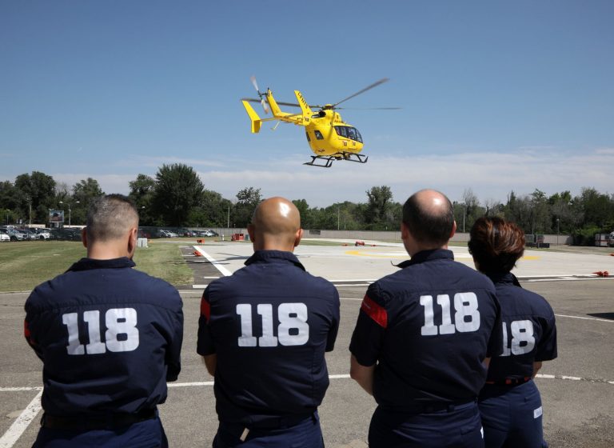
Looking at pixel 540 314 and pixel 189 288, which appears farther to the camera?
pixel 189 288

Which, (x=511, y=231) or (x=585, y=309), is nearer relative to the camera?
(x=511, y=231)

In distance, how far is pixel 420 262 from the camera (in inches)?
104

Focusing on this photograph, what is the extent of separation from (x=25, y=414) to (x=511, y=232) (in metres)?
4.86

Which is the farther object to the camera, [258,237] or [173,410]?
[173,410]

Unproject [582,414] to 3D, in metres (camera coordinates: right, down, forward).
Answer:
(2.89, 2.00, 4.91)

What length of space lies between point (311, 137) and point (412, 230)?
1118 inches

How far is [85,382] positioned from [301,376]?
3.59 ft

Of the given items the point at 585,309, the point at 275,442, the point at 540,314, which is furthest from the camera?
the point at 585,309

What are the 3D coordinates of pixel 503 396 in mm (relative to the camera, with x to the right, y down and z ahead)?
(1204, 1057, 2865)

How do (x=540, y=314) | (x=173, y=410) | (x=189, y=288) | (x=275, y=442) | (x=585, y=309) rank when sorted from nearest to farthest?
(x=275, y=442) < (x=540, y=314) < (x=173, y=410) < (x=585, y=309) < (x=189, y=288)

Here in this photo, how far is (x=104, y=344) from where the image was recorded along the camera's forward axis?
2.39m

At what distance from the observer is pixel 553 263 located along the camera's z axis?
28.0 meters

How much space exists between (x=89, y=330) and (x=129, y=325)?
19cm

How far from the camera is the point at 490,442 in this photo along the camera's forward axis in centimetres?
280

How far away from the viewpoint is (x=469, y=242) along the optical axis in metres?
3.18

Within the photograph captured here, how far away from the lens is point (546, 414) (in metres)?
4.89

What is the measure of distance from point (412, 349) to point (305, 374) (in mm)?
585

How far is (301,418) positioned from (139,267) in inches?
808

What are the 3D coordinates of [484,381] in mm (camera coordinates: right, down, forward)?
(1009, 895, 2662)

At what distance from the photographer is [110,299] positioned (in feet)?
7.93

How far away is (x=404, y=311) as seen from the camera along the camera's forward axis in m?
2.47

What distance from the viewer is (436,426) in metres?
2.46
